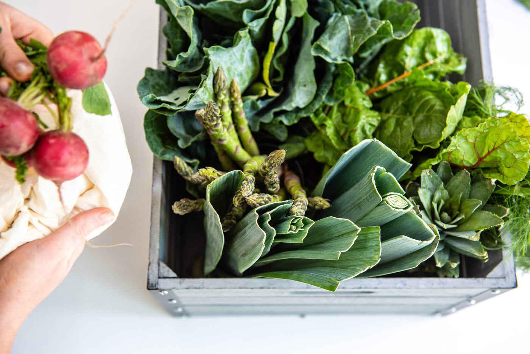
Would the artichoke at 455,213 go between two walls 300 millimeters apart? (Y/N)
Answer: Y
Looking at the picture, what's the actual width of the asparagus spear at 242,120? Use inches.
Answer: 0.5 inches or so.
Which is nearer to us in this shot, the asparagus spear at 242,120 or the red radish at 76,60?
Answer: The red radish is nearer.
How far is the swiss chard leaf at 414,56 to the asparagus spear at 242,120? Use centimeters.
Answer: Around 23.6 centimeters.
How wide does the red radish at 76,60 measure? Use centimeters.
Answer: It measures about 4.5 centimeters.
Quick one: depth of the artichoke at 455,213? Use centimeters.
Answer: Approximately 53.3 centimeters.
